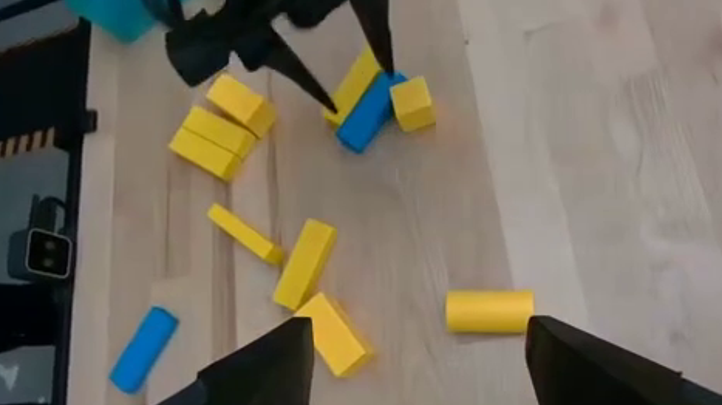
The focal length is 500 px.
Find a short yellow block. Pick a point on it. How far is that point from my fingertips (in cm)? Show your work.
Where the fingertips would meet: at (424, 336), depth: about 10.9 cm
Short yellow block: at (317, 238), depth: about 41.2 cm
Ahead = object depth - fingertip depth = 41.2 - 10.9 = 30.3 cm
Right of the fingertips: about -5.8 cm
Down from the fingertips: about -2.9 cm
Total distance = sqrt(ahead^2 + right^2 + down^2) = sqrt(30.3^2 + (-5.8)^2 + (-2.9)^2) = 31.0 cm
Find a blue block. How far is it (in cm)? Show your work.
Pixel: (368, 116)
Edge pixels: (346, 146), (399, 74)
Apparent span = sqrt((399 - 346)^2 + (146 - 74)^2) = 89 px
Physical span: about 8.0 cm
Distance = focal length * physical span / apparent span = 500 * 8.0 / 89 = 44.9 cm
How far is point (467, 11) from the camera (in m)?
0.443
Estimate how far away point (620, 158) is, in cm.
37.3
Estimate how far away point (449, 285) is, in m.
0.387
